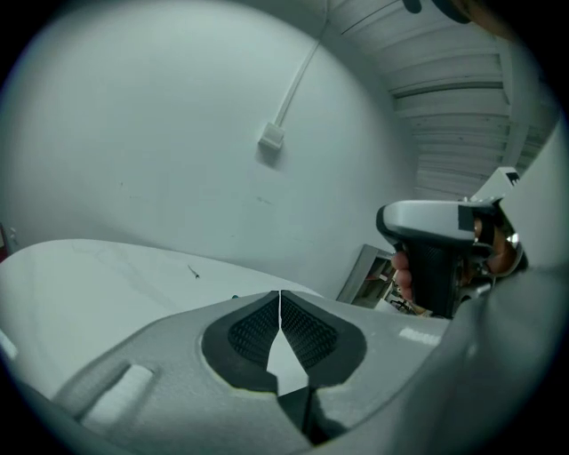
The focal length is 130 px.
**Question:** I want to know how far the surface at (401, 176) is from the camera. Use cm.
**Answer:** About 112.4 centimetres from the camera.

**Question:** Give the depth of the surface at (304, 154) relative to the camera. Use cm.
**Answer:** It's about 61.0 centimetres away.

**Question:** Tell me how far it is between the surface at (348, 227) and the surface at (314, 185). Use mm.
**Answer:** Looks like 454 millimetres.

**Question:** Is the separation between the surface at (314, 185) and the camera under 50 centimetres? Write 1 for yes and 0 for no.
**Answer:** 0

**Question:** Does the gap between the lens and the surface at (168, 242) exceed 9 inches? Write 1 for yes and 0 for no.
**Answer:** 1

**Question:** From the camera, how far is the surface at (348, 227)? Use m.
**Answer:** I'd estimate 0.918 metres.

